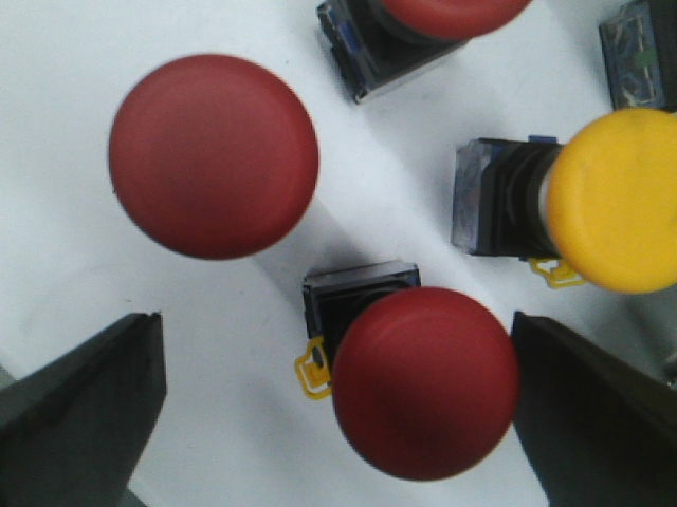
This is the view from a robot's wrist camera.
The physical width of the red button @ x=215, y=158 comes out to 4 cm.
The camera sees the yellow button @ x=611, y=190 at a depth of 11 cm.
